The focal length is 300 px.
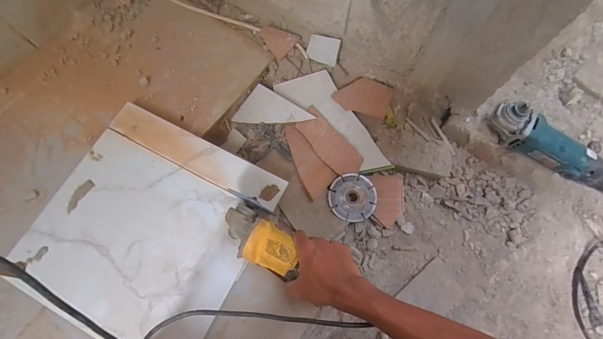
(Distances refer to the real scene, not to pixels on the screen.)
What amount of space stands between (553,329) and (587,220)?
0.245m

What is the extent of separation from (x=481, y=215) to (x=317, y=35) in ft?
1.766

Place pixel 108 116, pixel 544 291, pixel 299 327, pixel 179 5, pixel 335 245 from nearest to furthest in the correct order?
pixel 335 245 < pixel 299 327 < pixel 544 291 < pixel 108 116 < pixel 179 5

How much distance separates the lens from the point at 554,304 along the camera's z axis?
0.593 m

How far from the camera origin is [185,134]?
2.111ft

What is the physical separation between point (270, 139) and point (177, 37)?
0.369m

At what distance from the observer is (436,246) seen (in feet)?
2.016

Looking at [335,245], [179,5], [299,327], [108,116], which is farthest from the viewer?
[179,5]

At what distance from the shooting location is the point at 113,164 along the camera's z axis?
62.6cm

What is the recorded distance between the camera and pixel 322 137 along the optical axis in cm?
67.8

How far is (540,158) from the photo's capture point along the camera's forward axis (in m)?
0.576

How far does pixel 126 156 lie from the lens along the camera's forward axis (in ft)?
2.073

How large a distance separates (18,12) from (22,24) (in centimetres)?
2.5

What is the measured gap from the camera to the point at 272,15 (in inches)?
29.84

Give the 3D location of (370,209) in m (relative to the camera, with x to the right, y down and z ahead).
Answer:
(0.142, 0.082, 0.622)

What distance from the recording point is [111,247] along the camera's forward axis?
22.57 inches

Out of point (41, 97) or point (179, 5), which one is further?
point (179, 5)

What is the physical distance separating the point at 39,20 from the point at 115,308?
70.8cm

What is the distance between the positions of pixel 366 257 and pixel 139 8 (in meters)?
0.847

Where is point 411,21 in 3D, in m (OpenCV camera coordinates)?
(0.196, -0.264, 0.540)

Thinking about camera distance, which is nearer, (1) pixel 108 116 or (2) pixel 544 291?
(2) pixel 544 291

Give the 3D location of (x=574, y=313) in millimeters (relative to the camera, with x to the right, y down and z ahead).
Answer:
(532, 280, 591)

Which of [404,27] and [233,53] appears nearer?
[404,27]
